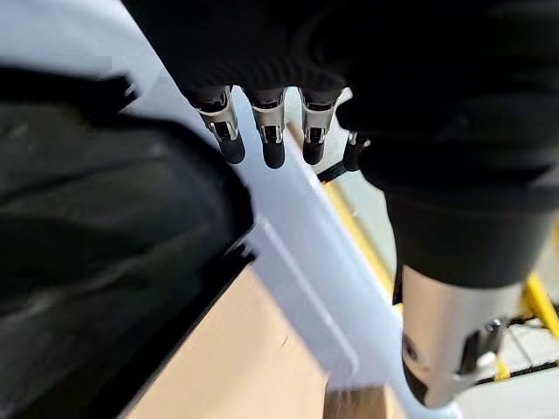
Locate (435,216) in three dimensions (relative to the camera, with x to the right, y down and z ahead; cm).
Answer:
(3.3, -0.2, 6.0)

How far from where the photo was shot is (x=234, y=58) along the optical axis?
0.069m

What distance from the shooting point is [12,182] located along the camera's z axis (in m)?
0.156

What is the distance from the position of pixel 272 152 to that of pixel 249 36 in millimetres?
115

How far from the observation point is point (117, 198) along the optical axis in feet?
0.627

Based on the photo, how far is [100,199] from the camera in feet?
0.603

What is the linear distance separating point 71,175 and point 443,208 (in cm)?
21.0

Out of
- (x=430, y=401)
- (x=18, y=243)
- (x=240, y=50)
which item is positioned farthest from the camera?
(x=18, y=243)

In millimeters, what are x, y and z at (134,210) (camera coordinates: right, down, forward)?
(-108, -10, 197)

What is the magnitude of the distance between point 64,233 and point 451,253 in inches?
7.80

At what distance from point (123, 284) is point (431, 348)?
17.2 cm

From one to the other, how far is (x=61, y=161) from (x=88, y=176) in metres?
0.017

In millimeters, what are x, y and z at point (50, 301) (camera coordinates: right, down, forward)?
(-126, 41, 147)

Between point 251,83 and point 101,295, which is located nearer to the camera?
point 251,83

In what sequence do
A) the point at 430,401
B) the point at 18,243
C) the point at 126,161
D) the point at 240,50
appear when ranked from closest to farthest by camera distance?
the point at 240,50, the point at 430,401, the point at 18,243, the point at 126,161

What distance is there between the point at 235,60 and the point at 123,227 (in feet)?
0.520

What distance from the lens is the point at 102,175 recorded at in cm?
19.1

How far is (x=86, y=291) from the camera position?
15.9cm

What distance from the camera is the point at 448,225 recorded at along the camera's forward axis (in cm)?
6.0

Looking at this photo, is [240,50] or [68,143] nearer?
[240,50]

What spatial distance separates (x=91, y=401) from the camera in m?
0.141

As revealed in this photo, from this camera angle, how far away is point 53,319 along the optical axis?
0.475 feet
